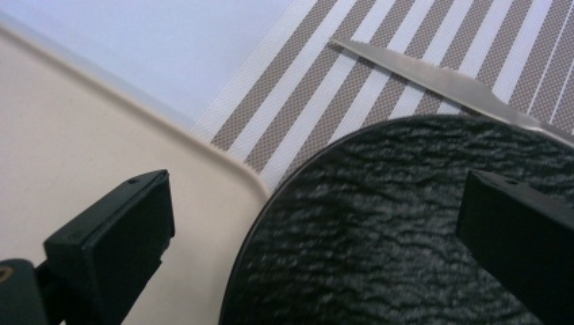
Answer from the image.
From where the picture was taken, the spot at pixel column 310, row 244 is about 13 centimeters away.
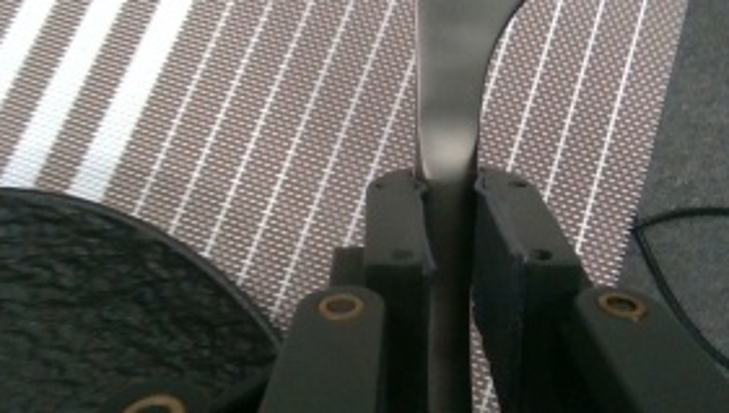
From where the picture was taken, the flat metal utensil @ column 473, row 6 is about 9 centimeters away.
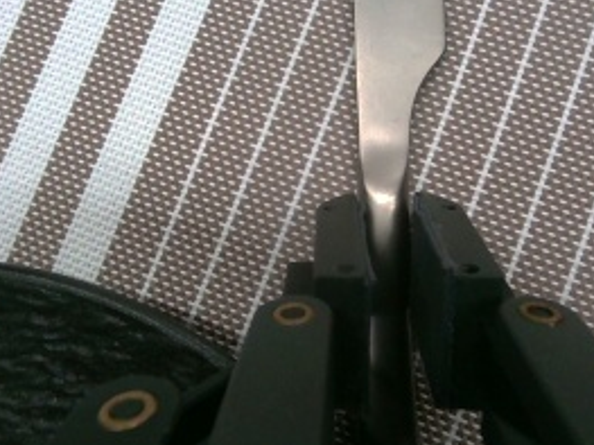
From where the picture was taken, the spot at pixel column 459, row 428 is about 9 centimeters away.
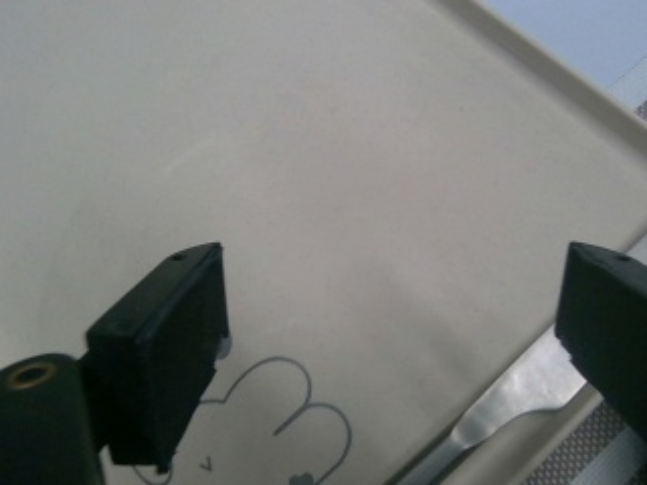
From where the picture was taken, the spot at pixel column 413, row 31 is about 21 centimeters away.
